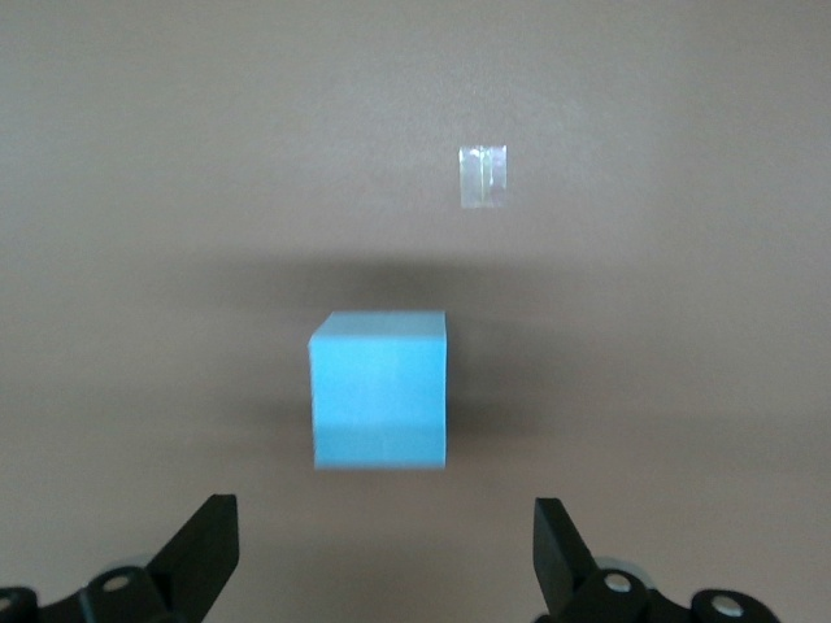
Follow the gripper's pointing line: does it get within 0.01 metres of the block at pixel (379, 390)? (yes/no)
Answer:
No
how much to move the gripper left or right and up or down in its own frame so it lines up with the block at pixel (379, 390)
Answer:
0.008 metres to the left, 0.024 metres up
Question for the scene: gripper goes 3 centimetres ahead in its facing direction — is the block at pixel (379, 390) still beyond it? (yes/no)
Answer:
Yes
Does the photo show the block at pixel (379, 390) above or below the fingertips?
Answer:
Above
